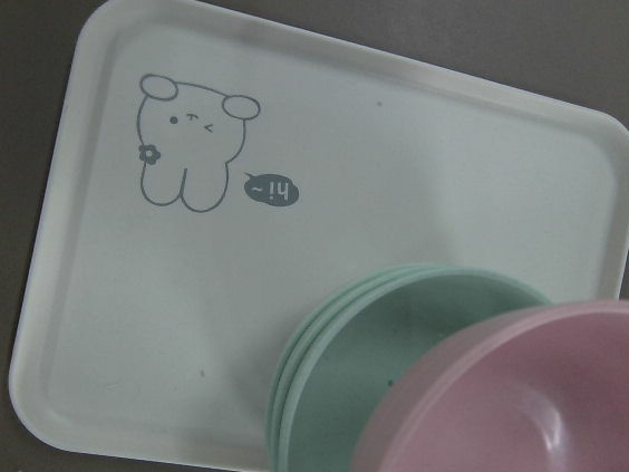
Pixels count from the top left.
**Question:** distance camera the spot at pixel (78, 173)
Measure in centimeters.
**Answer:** 24.7cm.

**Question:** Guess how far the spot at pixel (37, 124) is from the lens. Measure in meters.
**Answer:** It's 0.246m away.

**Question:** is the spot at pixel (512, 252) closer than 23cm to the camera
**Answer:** No

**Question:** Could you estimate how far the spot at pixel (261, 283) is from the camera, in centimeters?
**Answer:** About 26.8cm.

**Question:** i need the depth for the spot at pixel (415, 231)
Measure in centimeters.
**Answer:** 28.4cm, roughly.

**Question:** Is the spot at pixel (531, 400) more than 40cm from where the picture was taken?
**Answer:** No

